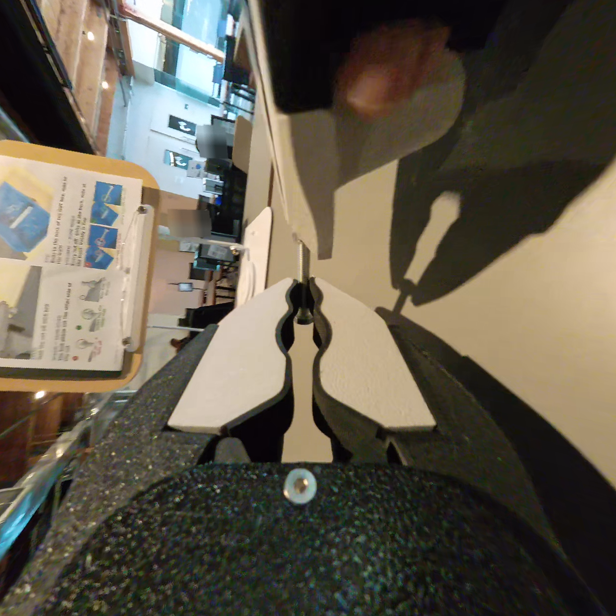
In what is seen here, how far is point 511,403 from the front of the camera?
9.4 cm

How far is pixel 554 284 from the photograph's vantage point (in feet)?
0.286

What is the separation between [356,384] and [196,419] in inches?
1.67

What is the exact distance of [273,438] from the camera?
76 millimetres

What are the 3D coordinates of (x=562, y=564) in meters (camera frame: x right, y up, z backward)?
(0.041, -0.042, -0.045)

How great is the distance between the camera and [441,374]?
0.261 ft

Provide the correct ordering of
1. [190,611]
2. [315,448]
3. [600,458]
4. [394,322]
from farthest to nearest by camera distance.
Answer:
[315,448] > [394,322] > [600,458] > [190,611]

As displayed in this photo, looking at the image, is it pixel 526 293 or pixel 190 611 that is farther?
pixel 526 293

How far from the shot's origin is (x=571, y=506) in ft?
0.259

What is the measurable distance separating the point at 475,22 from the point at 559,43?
5.5cm

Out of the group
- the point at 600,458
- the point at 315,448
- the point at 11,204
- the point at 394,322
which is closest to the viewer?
the point at 600,458

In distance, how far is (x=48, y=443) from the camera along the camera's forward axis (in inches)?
183.20

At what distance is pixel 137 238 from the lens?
0.376 metres

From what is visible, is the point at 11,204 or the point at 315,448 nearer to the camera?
the point at 315,448

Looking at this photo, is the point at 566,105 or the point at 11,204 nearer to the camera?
the point at 566,105

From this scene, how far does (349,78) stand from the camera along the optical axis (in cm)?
6.6

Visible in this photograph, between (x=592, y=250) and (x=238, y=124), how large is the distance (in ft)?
6.805

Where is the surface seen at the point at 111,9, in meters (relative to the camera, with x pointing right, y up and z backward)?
(-3.601, 5.483, -4.794)

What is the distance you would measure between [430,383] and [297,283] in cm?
6.8

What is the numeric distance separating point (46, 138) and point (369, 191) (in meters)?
4.727

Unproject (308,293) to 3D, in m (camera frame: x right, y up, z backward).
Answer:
(0.000, 0.007, -0.125)

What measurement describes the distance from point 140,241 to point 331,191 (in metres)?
0.389

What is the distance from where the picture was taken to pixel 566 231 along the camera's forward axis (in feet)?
0.281
